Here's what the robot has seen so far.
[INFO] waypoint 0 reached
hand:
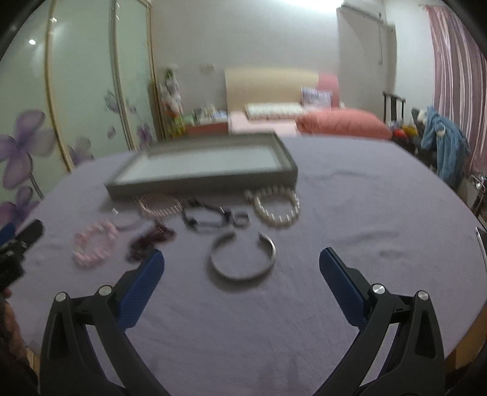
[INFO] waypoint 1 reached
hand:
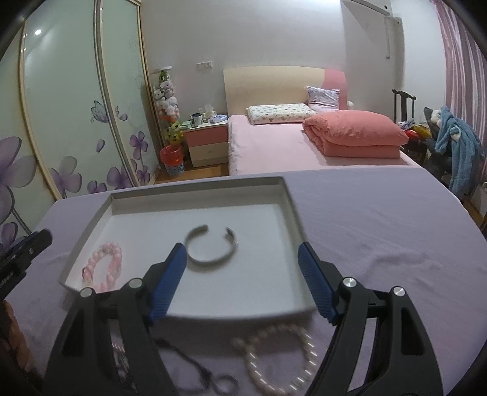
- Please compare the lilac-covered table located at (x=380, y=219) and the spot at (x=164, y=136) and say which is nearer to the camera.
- the lilac-covered table located at (x=380, y=219)
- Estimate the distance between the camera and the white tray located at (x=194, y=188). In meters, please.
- ~0.30 meters
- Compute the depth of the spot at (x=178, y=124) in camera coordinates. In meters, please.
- ~1.87 meters
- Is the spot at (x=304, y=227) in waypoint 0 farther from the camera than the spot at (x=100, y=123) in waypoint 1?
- no
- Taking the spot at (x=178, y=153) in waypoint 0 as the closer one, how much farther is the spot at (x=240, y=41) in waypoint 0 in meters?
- ~1.21 meters
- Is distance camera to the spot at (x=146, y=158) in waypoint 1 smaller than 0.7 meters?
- no
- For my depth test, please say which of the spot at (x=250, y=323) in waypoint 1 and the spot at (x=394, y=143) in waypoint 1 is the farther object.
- the spot at (x=394, y=143) in waypoint 1
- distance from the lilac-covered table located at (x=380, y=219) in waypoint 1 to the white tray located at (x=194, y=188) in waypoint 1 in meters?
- ~0.30 meters
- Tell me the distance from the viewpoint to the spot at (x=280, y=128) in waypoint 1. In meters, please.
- ~1.49 meters
